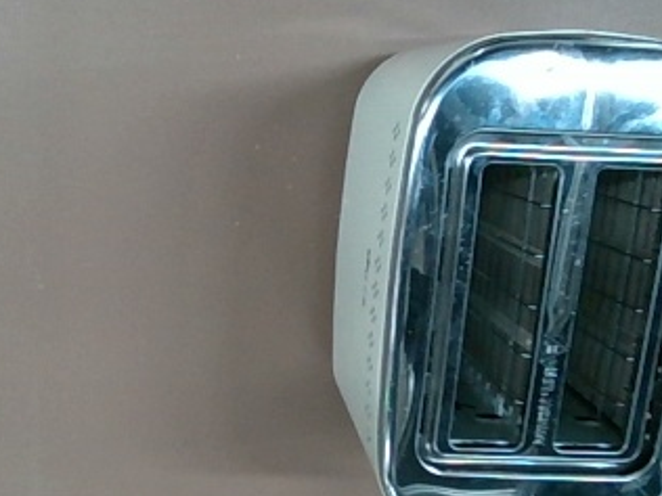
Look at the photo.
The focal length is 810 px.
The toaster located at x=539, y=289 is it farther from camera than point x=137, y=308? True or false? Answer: false
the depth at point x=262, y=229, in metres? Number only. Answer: 0.548
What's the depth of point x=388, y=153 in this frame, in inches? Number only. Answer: 16.2
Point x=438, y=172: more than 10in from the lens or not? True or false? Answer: true
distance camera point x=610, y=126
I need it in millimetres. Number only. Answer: 379
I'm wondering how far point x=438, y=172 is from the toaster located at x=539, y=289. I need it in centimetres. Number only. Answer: 8.0
